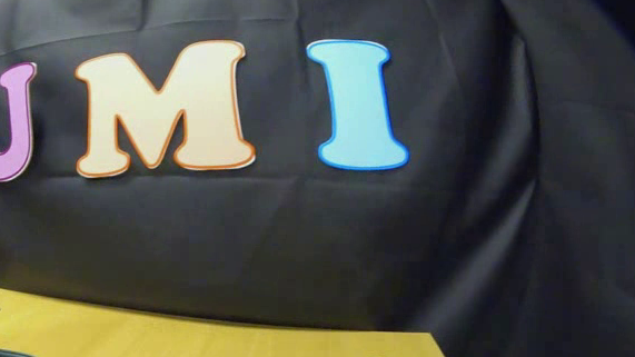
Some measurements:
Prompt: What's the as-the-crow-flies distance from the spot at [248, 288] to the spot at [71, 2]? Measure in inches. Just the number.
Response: 33.9

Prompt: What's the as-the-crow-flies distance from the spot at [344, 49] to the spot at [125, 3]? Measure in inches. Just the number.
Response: 19.0

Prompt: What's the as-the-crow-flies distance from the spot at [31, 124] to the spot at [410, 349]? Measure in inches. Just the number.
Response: 36.6

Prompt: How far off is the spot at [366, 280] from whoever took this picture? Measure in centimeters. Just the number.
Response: 68.9

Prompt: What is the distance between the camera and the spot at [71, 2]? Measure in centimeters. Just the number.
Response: 62.8

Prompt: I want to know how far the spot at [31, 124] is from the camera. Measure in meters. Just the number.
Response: 0.572

